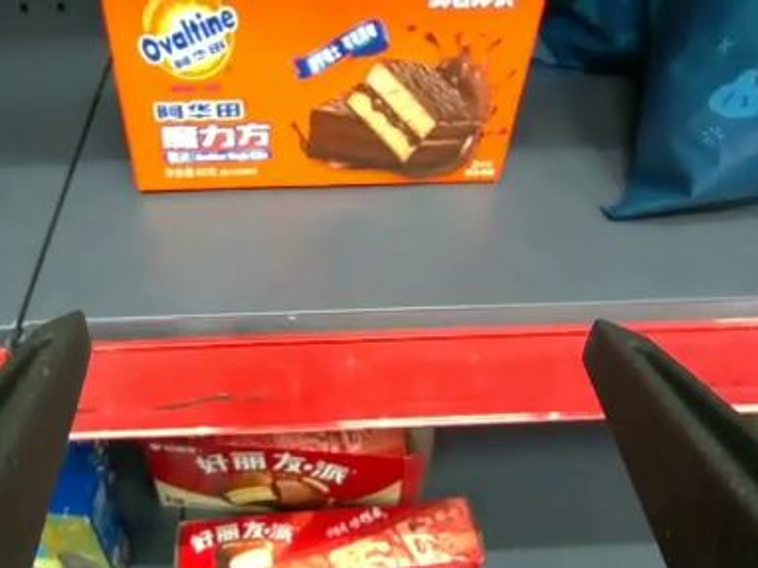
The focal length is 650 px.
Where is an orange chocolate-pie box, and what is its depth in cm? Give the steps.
Position in the image: (301, 472)
Opposite edges: (156, 477), (426, 466)
Apparent size = sqrt((426 - 156)^2 + (477 - 466)^2) = 270 px
Real size ≈ 25.5 cm
Distance = focal length * real size / apparent size = 650 * 25.5 / 270 = 61.4 cm
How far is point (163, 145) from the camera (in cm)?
29.2
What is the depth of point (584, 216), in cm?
29.3
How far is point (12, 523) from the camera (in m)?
0.09
